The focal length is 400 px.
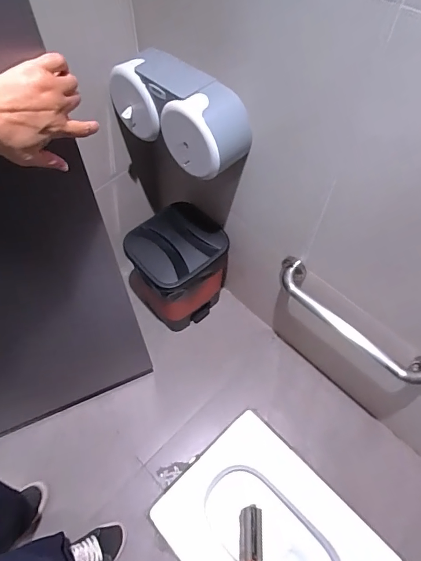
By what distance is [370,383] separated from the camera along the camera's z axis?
117.2 cm

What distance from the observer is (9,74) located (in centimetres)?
39.3

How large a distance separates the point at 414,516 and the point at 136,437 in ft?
2.60

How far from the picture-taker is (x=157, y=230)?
1162mm

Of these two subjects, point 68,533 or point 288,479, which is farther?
point 288,479

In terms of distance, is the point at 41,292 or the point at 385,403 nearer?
the point at 41,292

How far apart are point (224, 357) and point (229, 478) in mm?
364

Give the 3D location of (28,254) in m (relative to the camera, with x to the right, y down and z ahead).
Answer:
(-0.374, -0.055, 0.794)

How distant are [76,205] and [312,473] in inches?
38.89

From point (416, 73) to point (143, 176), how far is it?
2.473ft

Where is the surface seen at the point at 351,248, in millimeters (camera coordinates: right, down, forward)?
(321, -76, 960)

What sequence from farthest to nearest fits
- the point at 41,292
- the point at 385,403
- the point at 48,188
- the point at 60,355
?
the point at 385,403 > the point at 60,355 > the point at 41,292 > the point at 48,188

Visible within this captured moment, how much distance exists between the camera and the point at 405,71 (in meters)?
0.66

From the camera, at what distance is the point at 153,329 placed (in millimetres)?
1417

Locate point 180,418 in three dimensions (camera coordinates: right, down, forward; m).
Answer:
(-0.097, 0.425, 1.260)

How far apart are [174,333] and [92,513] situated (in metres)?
0.58

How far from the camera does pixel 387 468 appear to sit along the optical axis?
1.19m

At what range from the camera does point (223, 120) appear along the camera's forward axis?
823 millimetres

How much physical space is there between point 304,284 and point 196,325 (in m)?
0.50

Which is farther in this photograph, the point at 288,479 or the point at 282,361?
the point at 282,361

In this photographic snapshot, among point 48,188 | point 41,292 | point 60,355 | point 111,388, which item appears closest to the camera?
point 48,188

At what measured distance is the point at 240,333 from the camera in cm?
139.9

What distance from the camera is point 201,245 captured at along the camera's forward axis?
113.9 cm
